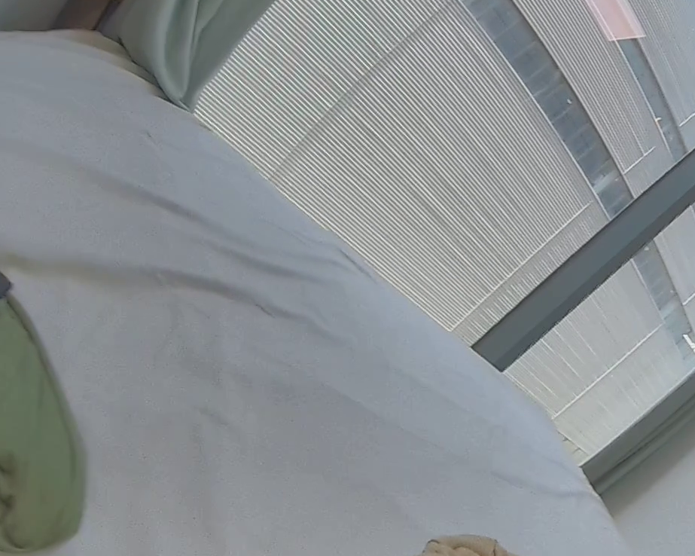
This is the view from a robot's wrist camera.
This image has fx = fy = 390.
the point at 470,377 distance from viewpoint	1.00 metres.
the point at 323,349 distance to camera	0.57 metres.
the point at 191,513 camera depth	0.25 metres.
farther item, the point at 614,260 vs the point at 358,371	The point at 614,260.
